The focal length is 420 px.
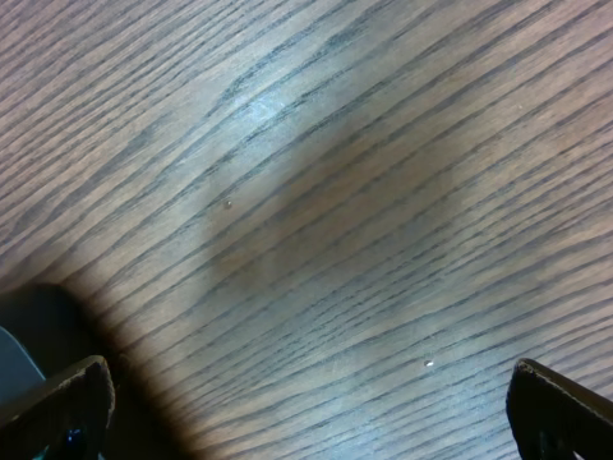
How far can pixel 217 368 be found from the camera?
7.35 inches

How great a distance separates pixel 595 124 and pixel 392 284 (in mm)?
98

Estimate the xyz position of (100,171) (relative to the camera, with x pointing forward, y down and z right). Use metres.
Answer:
(0.167, -0.024, -0.084)

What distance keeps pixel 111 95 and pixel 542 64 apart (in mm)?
163

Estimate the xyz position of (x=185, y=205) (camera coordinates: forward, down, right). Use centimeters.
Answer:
(16.9, -1.0, -4.9)

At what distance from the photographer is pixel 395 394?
186mm

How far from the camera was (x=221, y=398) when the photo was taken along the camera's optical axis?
0.190 metres

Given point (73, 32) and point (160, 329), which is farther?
point (160, 329)

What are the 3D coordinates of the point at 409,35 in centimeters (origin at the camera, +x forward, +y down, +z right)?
(15.0, -7.1, 3.8)

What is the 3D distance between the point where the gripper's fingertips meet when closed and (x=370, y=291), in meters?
0.084

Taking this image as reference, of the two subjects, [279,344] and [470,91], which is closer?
[470,91]

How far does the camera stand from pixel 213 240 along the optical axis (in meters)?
0.172

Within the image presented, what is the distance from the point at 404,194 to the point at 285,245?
52 mm

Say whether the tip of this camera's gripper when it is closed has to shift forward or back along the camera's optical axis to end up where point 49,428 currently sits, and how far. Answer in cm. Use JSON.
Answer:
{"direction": "back", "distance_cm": 2.1}

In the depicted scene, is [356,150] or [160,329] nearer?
[356,150]

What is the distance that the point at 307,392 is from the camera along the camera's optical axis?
0.616 ft

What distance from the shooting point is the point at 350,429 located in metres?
0.191

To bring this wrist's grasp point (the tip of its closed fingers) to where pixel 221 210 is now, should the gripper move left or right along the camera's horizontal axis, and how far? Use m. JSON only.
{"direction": "left", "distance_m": 0.035}

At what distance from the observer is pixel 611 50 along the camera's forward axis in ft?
0.485

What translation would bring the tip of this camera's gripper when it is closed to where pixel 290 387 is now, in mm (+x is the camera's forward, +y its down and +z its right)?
(92, 37, -7)

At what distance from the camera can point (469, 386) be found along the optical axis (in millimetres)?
183

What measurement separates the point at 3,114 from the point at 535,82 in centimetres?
20.6

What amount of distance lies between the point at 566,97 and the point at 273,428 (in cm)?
18.5

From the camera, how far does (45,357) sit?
0.146 metres

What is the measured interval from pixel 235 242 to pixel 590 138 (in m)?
0.144
